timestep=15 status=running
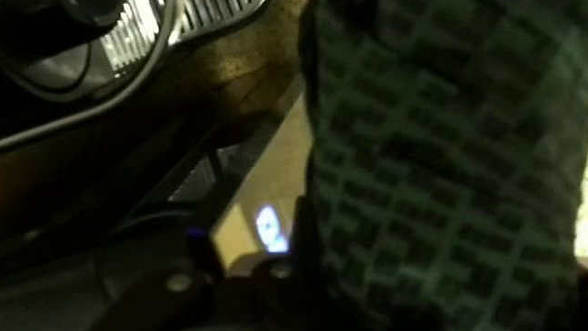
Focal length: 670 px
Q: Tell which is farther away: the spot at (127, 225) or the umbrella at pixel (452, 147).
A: That's the spot at (127, 225).
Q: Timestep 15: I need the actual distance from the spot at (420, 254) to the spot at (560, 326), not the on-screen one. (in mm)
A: About 24 millimeters.
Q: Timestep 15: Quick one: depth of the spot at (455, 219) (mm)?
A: The depth is 105 millimeters.
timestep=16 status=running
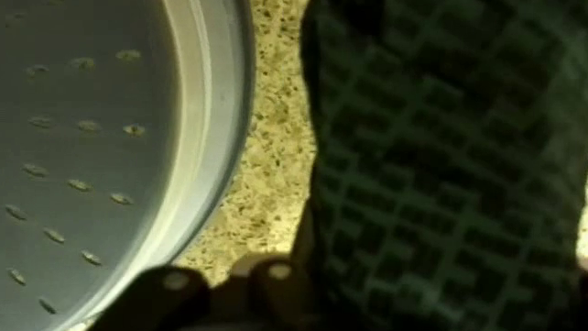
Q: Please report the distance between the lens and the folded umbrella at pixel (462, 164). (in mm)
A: That's 108 millimeters.
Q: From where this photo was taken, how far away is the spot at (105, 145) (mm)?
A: Depth: 217 millimeters.
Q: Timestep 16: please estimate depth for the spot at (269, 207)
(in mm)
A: The camera is 315 millimeters from the spot at (269, 207).
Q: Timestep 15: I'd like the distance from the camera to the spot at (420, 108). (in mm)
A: Around 104 millimeters.
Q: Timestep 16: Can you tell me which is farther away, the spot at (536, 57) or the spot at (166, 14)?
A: The spot at (166, 14) is the farther one.
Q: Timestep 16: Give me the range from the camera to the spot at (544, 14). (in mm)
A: I'd say 103 millimeters.
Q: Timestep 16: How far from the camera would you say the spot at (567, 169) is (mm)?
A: About 109 millimeters.
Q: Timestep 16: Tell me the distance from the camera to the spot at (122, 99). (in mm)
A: Roughly 213 millimeters from the viewpoint.
